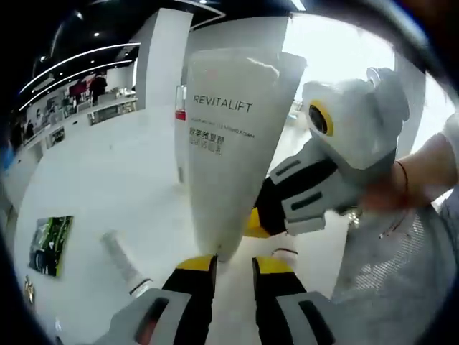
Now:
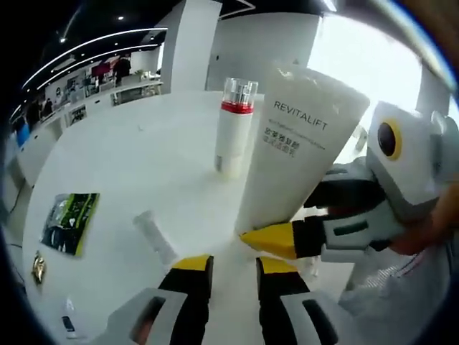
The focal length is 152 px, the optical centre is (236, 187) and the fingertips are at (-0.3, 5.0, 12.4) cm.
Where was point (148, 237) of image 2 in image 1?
[113, 257]
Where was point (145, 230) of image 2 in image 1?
[108, 249]
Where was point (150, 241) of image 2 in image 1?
[114, 261]
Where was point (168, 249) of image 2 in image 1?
[129, 267]
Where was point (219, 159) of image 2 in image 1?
[180, 171]
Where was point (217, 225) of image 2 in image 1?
[179, 239]
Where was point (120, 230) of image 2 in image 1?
[91, 251]
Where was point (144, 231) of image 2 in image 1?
[108, 250]
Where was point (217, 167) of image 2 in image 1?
[180, 179]
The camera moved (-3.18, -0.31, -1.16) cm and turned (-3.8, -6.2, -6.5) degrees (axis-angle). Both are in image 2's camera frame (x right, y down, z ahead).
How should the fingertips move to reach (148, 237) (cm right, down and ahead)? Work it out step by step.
Same point in image 1: (113, 257)
Lens distortion: too large to triangulate
Depth by eye ≈ 13.6 cm
Right of the camera ≈ -9.3 cm
Down from the camera ≈ 5.3 cm
From the fingertips = (right, down, depth) - fingertips = (-9.3, 5.3, 13.6) - (-0.3, 5.0, 12.4) = (-9.0, 0.3, 1.2) cm
Would closing now pinch that exact spot? no
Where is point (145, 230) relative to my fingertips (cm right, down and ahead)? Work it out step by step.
Same point in image 1: (108, 249)
Lens distortion: too large to triangulate
Depth by eye ≈ 14.1 cm
Right of the camera ≈ -10.0 cm
Down from the camera ≈ 4.7 cm
From the fingertips = (right, down, depth) - fingertips = (-10.0, 4.7, 14.1) - (-0.3, 5.0, 12.4) = (-9.7, -0.3, 1.7) cm
Would closing now pinch that exact spot? no
